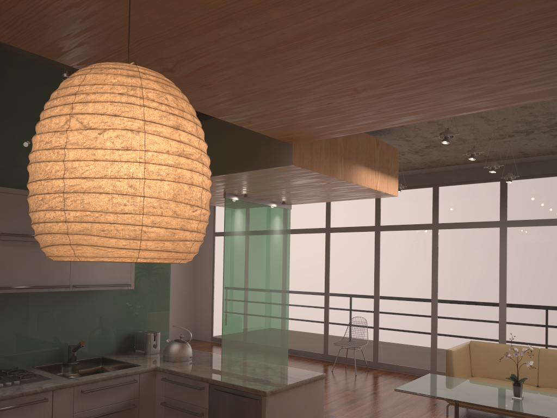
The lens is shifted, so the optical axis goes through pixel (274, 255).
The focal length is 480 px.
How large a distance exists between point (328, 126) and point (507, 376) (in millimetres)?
4156

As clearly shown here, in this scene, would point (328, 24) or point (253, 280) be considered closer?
point (328, 24)

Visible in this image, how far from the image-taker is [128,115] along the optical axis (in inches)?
38.2

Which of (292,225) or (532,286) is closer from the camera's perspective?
(532,286)

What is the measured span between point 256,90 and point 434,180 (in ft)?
18.4

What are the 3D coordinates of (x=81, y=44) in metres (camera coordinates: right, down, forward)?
(-0.92, -1.00, 2.29)

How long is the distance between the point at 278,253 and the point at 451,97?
389cm

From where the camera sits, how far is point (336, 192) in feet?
18.2

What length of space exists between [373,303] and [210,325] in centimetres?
414

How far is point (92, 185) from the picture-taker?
37.2 inches

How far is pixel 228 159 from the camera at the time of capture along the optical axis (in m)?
4.56

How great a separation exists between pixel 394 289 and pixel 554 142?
3253 millimetres

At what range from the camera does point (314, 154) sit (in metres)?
4.36

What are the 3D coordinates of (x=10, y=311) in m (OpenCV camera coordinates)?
(-2.09, 0.44, 3.79)

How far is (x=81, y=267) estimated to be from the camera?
12.6 ft

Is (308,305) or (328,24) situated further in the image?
(308,305)

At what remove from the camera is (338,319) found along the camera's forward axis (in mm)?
8837

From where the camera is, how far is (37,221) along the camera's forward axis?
1.00 metres

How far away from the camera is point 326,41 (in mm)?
2201

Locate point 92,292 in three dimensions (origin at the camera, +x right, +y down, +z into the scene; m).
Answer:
(-1.65, 0.33, 4.34)

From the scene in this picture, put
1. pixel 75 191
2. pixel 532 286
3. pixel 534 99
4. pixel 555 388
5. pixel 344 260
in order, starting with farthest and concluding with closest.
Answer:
pixel 344 260, pixel 532 286, pixel 555 388, pixel 534 99, pixel 75 191

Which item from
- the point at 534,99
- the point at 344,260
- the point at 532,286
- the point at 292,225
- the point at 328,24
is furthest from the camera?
the point at 292,225

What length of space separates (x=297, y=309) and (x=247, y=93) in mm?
6870
